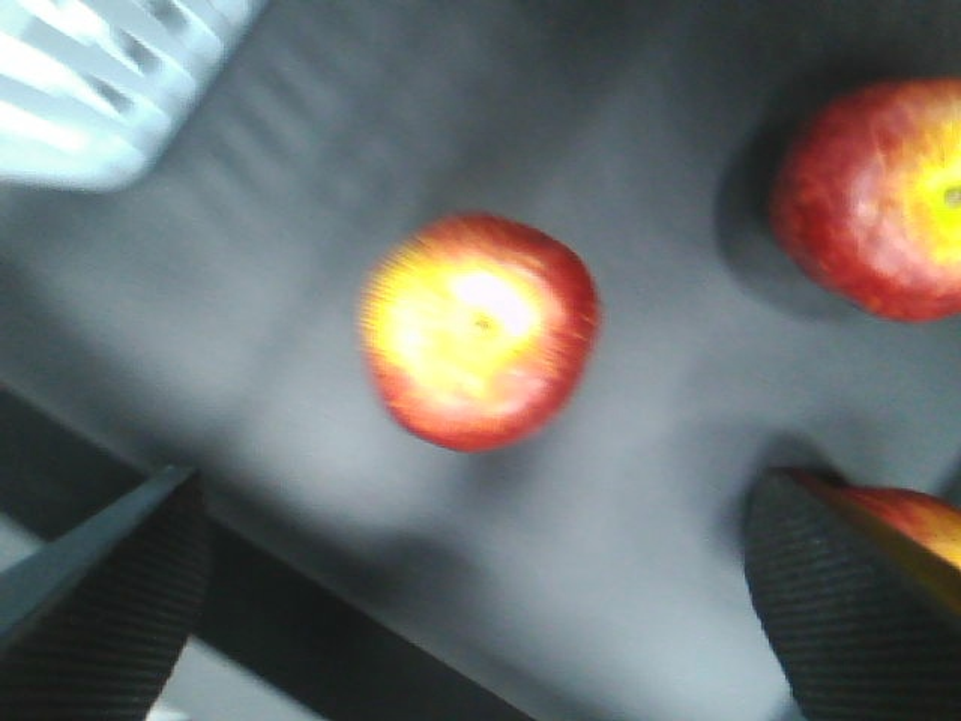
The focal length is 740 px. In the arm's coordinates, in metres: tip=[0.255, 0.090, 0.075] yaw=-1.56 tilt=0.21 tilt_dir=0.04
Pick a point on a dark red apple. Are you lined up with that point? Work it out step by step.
Dark red apple: pixel (482, 311)
Spot straight below the gripper: (477, 385)
Gap right in the picture ≈ 0.001 m
Gap up in the picture ≈ 0.021 m
Picture right, in the arm's axes = (cos(yaw), sin(yaw)) = (cos(-1.56), sin(-1.56)) = (0.011, -1.000)
Picture up, in the arm's axes = (-sin(yaw), cos(yaw)) = (1.000, 0.011)
Move = gap right × picture right + gap up × picture up = 0.001 × (0.011, -1.000) + 0.021 × (1.000, 0.011) = (0.021, -0.001) m
Target = tip + move = (0.255, 0.090) + (0.021, -0.001) = (0.276, 0.089) m
Length of the move = √(0.021² + (-0.001)²) = 0.021 m
Lined up (within 0.02 m)? 0.021 ≥ 0.02, so no
